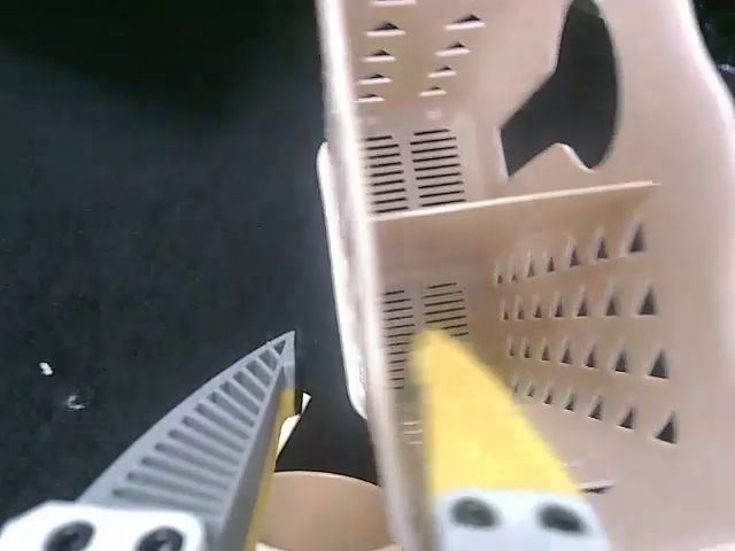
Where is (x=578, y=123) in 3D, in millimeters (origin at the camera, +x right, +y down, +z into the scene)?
(119, -77, 279)

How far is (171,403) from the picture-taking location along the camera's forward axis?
240 millimetres

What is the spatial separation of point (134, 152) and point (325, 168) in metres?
0.093

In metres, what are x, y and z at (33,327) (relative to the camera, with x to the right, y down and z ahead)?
(-0.147, 0.027, 0.240)

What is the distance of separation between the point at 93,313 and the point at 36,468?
0.072 meters

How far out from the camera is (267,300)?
251 mm

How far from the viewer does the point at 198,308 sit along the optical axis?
0.248m

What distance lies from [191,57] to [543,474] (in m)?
0.256

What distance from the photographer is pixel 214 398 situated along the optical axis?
0.341 ft

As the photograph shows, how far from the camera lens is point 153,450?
8.9cm

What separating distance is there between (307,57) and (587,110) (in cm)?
15.1

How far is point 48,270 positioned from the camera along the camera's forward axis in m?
0.245

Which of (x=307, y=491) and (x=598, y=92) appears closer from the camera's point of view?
(x=307, y=491)

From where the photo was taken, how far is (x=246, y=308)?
9.82 inches

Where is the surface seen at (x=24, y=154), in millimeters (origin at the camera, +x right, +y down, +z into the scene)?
(-159, -55, 252)

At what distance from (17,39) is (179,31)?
0.080 m

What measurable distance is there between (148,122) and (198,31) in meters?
0.054

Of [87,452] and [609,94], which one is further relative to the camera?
[609,94]

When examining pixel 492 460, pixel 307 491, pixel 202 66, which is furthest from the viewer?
pixel 202 66

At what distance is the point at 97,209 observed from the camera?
251 millimetres

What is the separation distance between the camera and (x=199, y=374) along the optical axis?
0.797ft

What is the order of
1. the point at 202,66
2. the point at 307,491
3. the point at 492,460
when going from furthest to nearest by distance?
the point at 202,66 > the point at 307,491 > the point at 492,460
